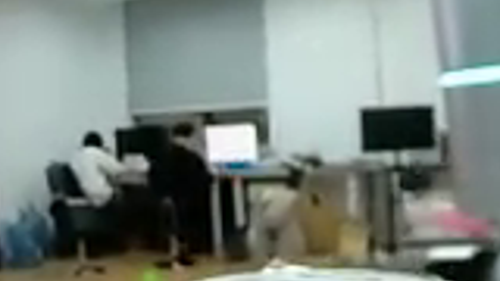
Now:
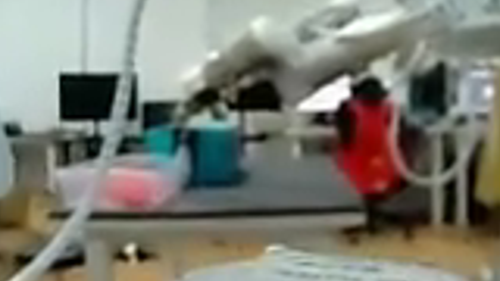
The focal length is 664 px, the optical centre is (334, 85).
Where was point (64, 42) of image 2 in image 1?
[358, 74]
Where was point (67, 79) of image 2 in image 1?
[367, 113]
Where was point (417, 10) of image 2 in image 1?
out of view
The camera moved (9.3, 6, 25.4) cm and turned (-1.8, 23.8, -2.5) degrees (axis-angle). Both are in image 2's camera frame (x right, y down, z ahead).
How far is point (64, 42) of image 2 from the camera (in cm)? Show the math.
Same point in image 1: (358, 74)
Lens distortion: too large to triangulate
Depth ≈ 475.5 cm
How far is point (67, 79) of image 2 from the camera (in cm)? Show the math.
Same point in image 1: (367, 113)
Lens distortion: too large to triangulate
Depth ≈ 440.6 cm
